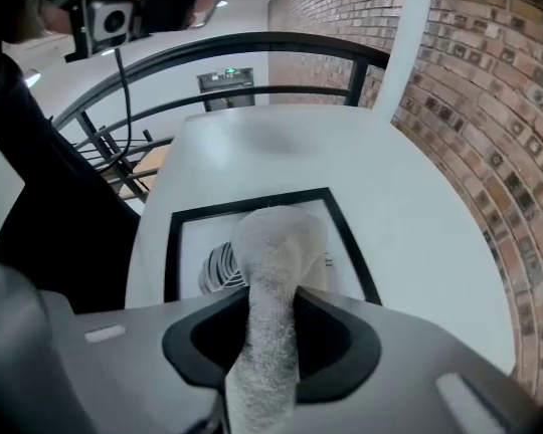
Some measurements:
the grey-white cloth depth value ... 4.1 in
